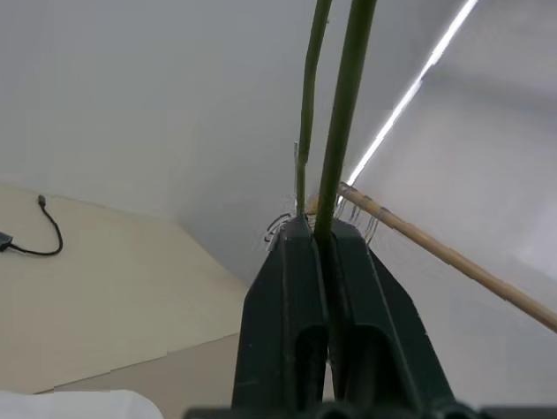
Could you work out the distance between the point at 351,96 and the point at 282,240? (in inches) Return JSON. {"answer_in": 1.3}
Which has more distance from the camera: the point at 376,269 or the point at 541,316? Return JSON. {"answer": "point at 541,316"}
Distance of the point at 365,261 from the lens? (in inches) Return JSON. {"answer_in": 2.8}
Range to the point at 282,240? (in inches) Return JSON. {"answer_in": 3.0}
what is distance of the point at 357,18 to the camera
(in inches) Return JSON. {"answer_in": 2.4}
